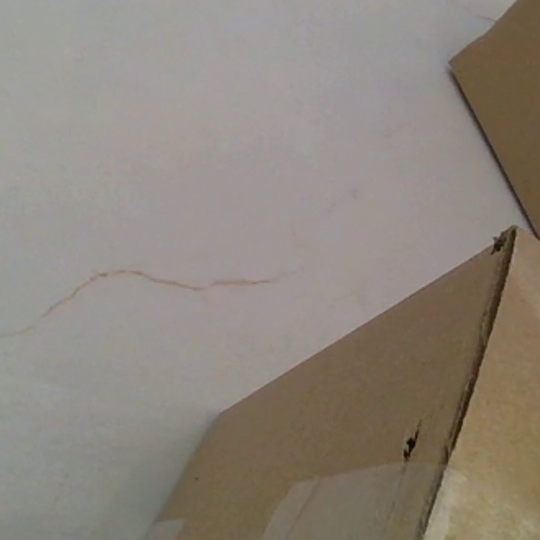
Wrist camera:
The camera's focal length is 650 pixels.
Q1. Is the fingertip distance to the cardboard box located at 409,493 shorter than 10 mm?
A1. no

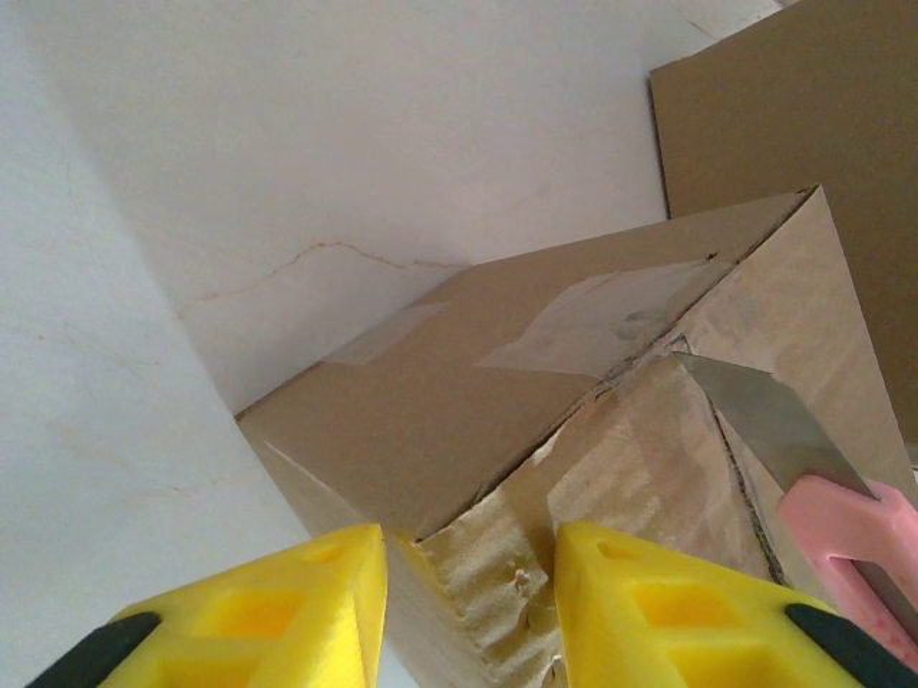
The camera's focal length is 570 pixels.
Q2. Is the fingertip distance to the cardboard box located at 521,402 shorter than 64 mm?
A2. yes

